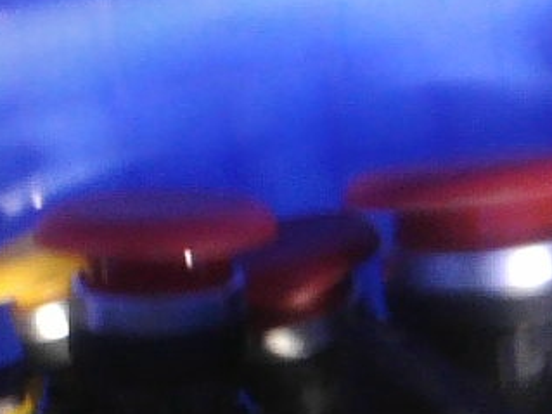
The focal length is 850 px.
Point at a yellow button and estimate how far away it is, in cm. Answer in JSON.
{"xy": [28, 276], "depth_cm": 15.3}
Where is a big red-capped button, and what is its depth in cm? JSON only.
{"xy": [144, 241], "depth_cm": 12.0}
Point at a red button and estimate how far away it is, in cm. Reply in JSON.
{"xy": [298, 276], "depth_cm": 14.6}
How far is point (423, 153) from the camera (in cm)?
17.5
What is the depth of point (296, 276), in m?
0.146
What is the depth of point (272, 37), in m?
0.175
